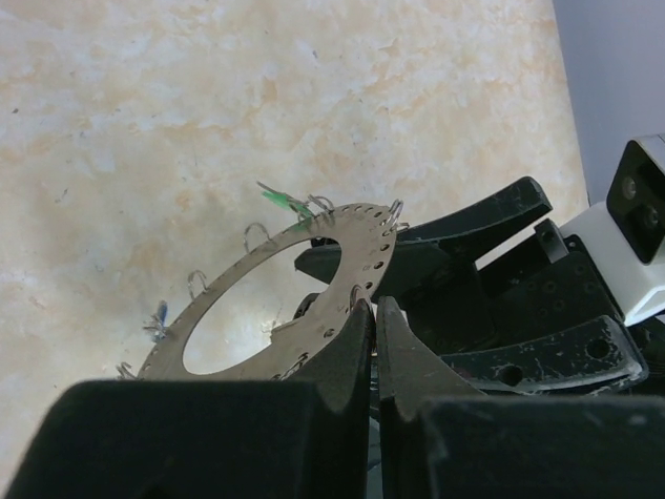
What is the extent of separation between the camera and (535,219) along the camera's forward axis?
0.21 m

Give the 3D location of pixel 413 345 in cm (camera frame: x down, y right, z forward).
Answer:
(2.2, 1.9, 10.3)

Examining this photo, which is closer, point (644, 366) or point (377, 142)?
point (644, 366)

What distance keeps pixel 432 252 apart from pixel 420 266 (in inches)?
0.41

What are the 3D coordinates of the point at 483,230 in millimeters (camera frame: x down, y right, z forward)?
(-9, 72, 209)

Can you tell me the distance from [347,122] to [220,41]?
0.12 metres

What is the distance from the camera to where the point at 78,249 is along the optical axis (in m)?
0.31

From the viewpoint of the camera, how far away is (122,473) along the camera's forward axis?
3.6cm

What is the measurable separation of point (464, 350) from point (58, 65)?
0.30 metres

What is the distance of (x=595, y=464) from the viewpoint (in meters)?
0.03

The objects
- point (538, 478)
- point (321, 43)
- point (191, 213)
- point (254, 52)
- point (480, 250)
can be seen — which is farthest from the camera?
point (321, 43)

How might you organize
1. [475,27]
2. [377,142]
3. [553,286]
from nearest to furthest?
[553,286], [377,142], [475,27]

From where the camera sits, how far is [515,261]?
0.731 feet

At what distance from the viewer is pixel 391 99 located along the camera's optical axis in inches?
17.01

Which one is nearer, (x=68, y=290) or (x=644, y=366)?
(x=644, y=366)

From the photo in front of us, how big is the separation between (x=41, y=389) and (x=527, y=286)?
29.7 cm

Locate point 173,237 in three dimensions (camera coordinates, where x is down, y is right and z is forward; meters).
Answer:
(-0.008, -0.113, 0.338)

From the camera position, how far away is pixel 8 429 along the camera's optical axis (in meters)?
0.29

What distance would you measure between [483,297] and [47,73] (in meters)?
0.30

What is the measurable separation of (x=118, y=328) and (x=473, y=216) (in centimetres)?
24.7

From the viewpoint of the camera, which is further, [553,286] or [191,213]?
[191,213]

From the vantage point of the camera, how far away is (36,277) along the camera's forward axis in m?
0.30

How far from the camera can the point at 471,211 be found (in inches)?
8.59
